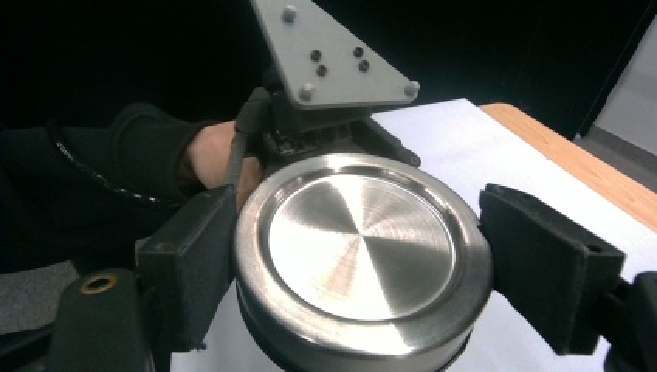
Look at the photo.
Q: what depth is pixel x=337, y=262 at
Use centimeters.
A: 8.3
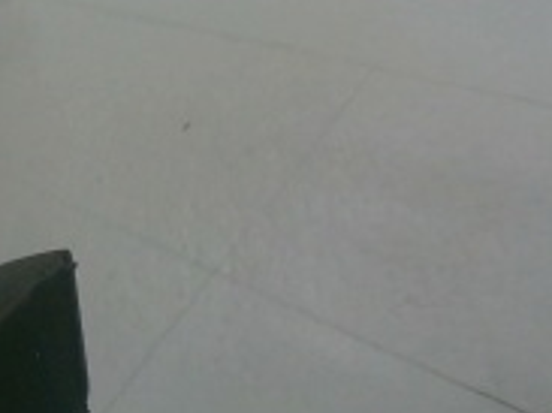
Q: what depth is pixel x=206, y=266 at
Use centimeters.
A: 19.5
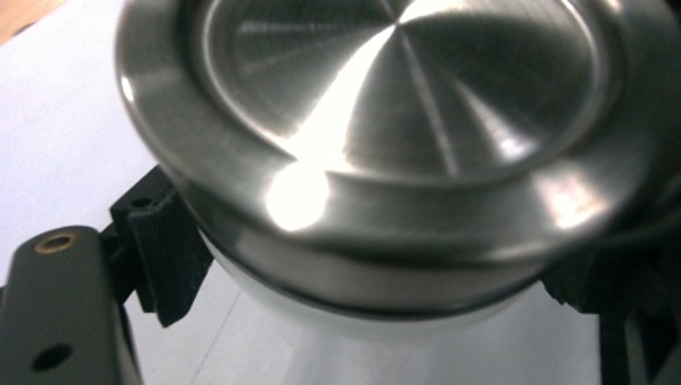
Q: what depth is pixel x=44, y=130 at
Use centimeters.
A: 26.0
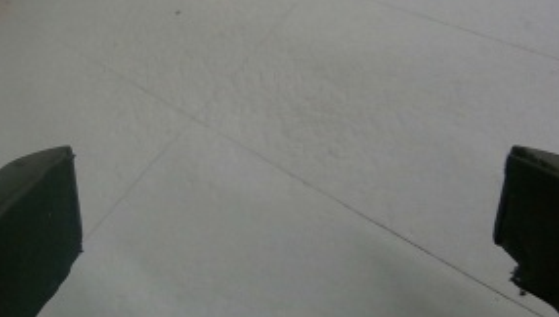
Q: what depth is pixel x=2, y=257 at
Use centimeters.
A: 6.3
